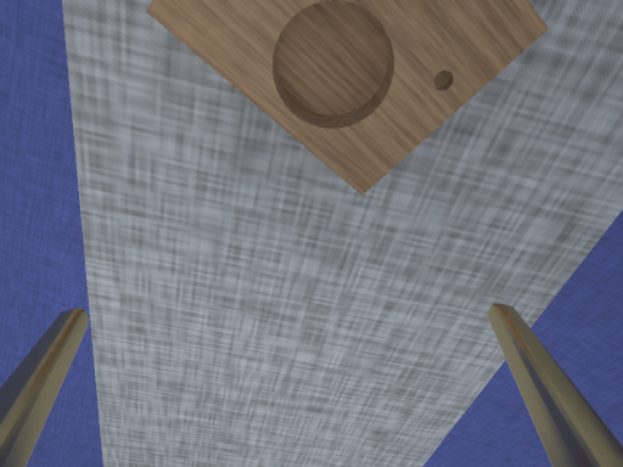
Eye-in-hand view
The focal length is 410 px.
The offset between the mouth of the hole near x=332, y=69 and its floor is 15 mm.
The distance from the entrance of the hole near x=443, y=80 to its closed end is 4 mm.
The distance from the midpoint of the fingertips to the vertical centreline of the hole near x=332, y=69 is 37 mm.
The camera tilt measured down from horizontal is 56°.
